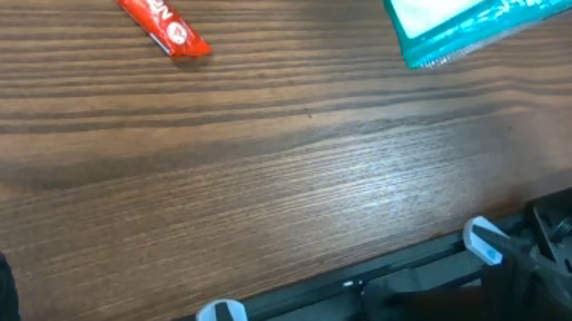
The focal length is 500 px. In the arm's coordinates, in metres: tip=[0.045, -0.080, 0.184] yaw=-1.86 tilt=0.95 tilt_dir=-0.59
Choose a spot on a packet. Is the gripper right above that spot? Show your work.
Packet: at (161, 22)
Going straight down, the gripper lands at: (109, 312)
Gap right in the picture ≈ 0.009 m
Gap up in the picture ≈ 0.176 m
Picture right, in the arm's axes = (cos(yaw), sin(yaw)) = (cos(-1.86), sin(-1.86)) = (-0.285, -0.958)
Picture up, in the arm's axes = (-sin(yaw), cos(yaw)) = (0.958, -0.285)
Move = gap right · picture right + gap up · picture up = 0.009 · (-0.285, -0.958) + 0.176 · (0.958, -0.285) = (0.166, -0.059) m
New position = tip + move = (0.045, -0.080) + (0.166, -0.059) = (0.211, -0.139) m
Distance to move = √(0.166² + (-0.059)²) = 0.176 m
Lined up (within 0.02 m)? 0.176 ≥ 0.02, so no
